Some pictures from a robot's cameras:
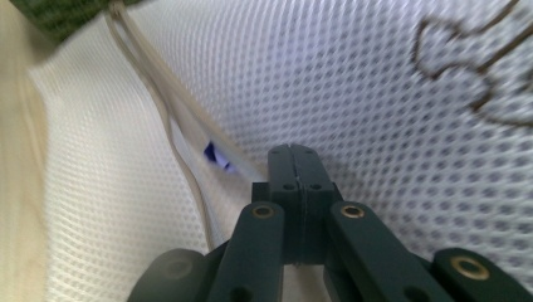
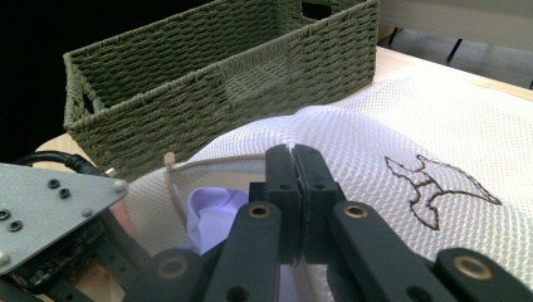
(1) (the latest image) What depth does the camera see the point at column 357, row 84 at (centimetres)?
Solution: 39.0 cm
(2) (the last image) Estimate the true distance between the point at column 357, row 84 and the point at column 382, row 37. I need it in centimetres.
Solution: 163.2 cm
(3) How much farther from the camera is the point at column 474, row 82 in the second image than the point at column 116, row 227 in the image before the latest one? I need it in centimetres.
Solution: 21.1 cm
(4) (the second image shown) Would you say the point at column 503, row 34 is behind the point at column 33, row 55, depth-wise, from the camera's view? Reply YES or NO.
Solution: YES
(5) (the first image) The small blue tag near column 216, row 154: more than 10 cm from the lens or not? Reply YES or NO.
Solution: YES
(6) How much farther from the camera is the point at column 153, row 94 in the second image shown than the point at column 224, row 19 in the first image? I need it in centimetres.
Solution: 9.9 cm
